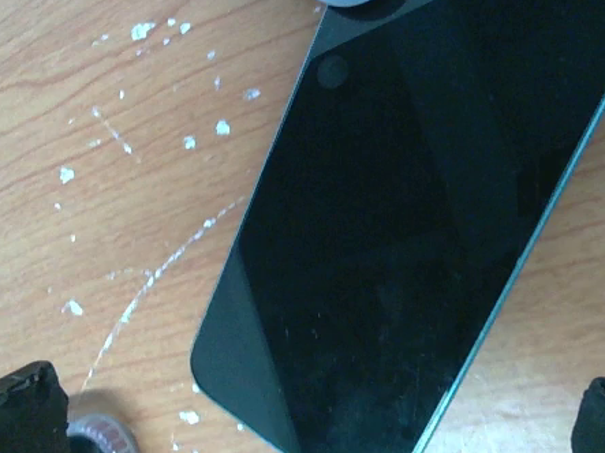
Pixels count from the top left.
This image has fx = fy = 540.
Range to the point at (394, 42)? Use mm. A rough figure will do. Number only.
128

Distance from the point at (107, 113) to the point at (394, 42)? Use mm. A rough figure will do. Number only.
99

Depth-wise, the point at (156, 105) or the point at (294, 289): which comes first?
point at (294, 289)

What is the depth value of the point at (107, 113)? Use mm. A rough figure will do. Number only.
176

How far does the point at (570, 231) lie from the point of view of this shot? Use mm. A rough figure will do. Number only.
124

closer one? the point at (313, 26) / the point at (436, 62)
point at (436, 62)

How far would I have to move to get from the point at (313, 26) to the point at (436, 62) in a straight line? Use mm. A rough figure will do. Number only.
39

